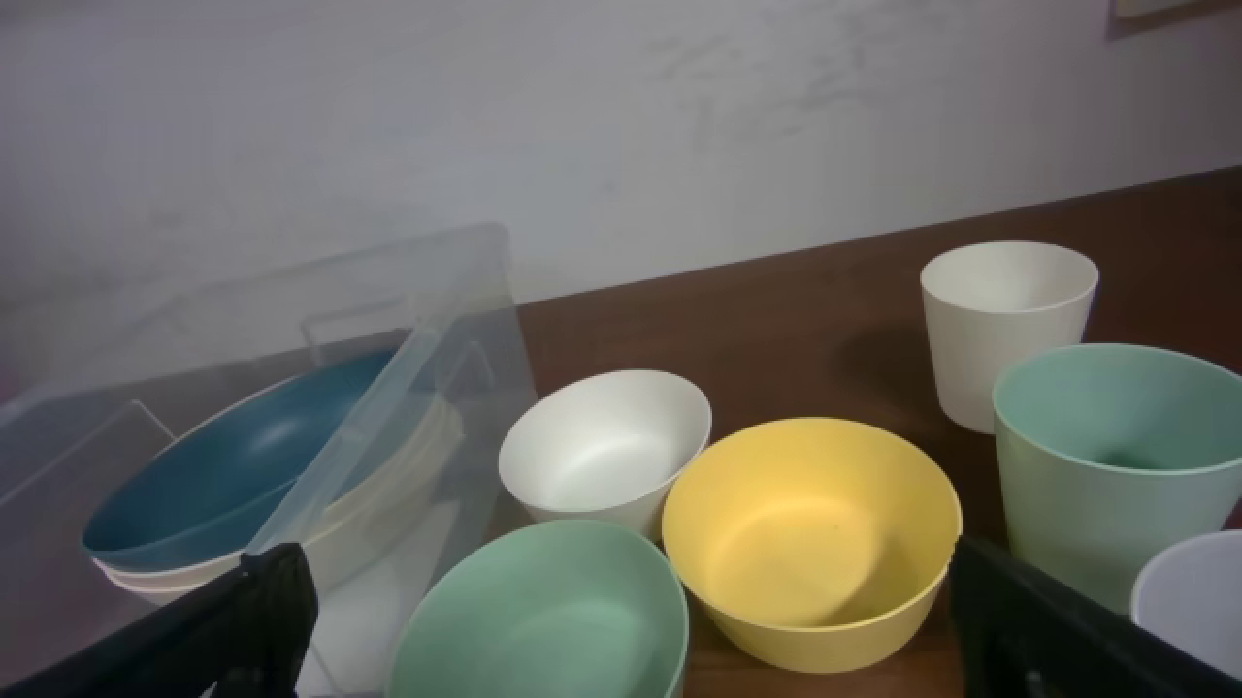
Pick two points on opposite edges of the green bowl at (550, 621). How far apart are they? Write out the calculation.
Physical size ≈ 11.4 cm
Edge pixels: (416, 608), (686, 608)
Size in pixels = 686 − 416 = 270 px
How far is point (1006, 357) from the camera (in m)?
0.303
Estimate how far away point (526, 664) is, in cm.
28.2
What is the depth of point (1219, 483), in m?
0.189
